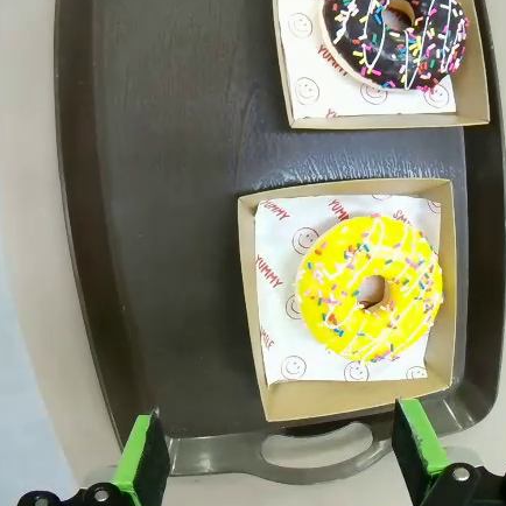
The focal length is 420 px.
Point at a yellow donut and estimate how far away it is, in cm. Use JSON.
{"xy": [365, 246], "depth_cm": 24.2}
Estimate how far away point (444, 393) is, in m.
0.32
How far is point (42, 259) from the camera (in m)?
0.26
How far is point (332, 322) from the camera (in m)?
0.25
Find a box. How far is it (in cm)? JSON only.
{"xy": [295, 400], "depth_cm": 27.7}
